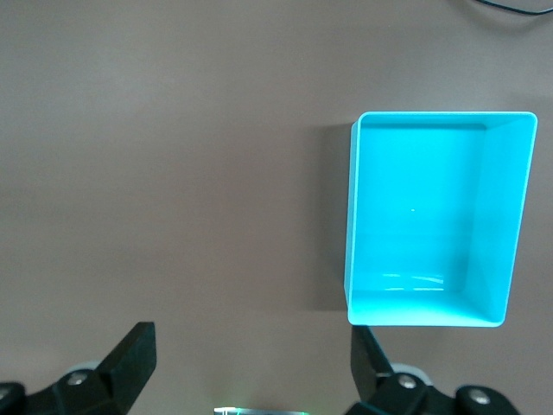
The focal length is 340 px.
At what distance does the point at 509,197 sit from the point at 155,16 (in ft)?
2.02

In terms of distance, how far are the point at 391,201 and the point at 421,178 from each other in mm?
63

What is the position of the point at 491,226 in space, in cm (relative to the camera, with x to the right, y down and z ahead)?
(35.1, 3.0, 54.7)

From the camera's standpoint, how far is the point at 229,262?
2.010 feet

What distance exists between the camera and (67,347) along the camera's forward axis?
2.172 ft

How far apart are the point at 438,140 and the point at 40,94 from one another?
67.2 cm

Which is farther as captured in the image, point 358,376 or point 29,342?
point 29,342

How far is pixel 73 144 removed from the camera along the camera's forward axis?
572 millimetres

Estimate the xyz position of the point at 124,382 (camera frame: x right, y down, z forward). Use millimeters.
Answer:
(-56, 63, 120)

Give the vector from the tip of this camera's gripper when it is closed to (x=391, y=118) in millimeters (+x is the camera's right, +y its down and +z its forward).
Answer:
(178, -194, 330)

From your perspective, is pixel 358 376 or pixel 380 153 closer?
pixel 358 376

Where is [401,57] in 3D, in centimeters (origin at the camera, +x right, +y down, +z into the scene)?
(19.5, -24.1, 52.9)

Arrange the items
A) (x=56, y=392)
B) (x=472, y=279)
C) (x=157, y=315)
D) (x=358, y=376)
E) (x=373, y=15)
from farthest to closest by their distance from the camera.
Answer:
(x=157, y=315), (x=472, y=279), (x=373, y=15), (x=358, y=376), (x=56, y=392)

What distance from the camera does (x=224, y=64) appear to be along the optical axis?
0.54 metres

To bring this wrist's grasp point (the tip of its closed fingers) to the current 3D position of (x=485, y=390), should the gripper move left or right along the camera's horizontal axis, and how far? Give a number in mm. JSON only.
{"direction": "right", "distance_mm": 71}

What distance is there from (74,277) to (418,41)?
731 mm

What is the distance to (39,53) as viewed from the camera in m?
0.54

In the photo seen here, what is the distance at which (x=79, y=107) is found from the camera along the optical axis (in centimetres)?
55.8

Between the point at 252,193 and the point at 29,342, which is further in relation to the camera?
the point at 29,342

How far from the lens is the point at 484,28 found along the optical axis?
0.52 meters

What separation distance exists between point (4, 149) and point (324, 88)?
559mm

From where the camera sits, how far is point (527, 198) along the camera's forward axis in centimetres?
57.3

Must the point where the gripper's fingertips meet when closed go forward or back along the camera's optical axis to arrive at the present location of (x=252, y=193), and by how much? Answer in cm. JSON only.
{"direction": "forward", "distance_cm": 41.9}

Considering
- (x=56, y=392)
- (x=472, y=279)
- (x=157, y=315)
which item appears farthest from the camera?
(x=157, y=315)

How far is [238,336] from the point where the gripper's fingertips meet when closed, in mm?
522

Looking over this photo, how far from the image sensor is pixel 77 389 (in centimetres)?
10.0

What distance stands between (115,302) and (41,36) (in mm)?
473
